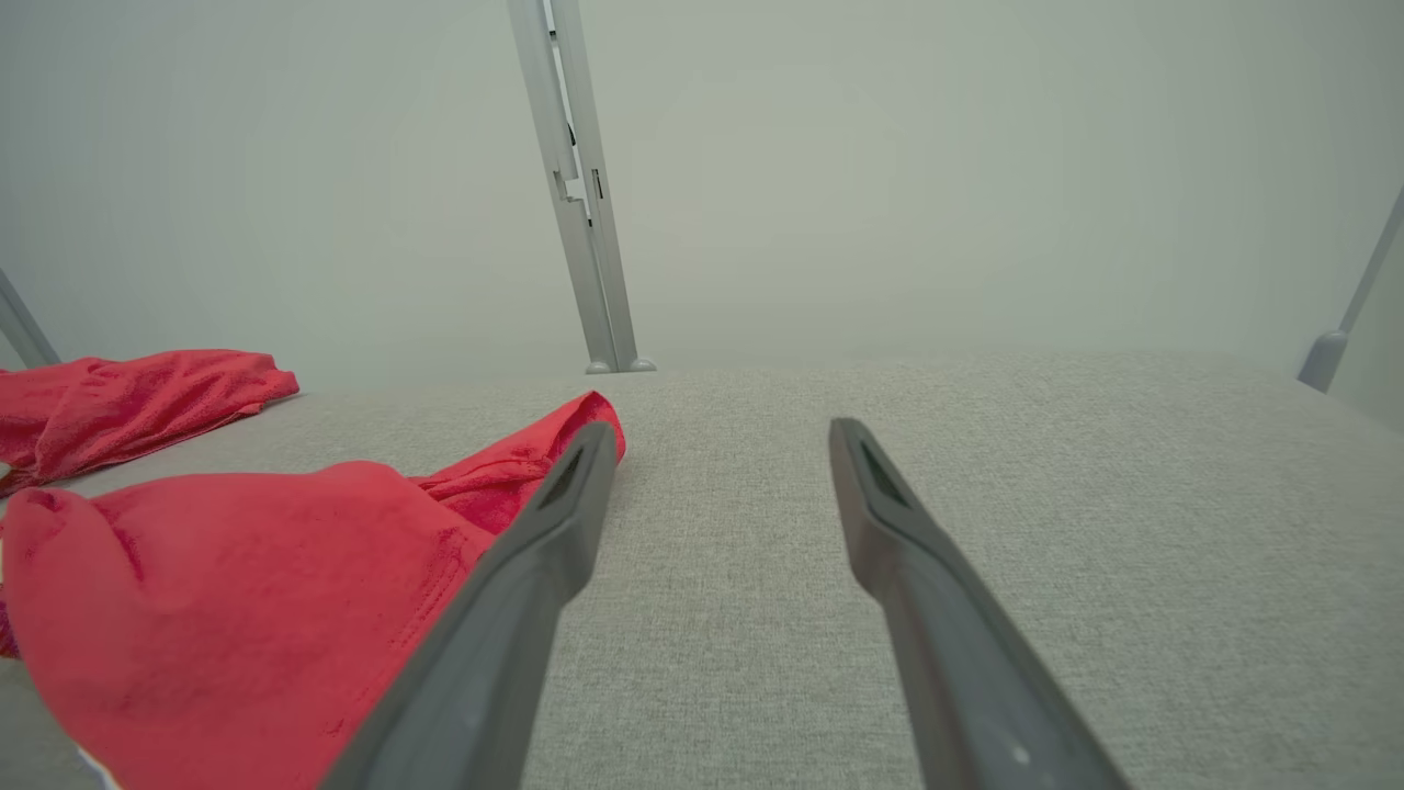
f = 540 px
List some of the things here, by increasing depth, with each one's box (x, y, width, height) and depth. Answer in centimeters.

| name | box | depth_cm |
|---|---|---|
| red cloth | [0, 393, 624, 397] | 20.4 |
| metal profile post | [508, 0, 112, 373] | 61.8 |

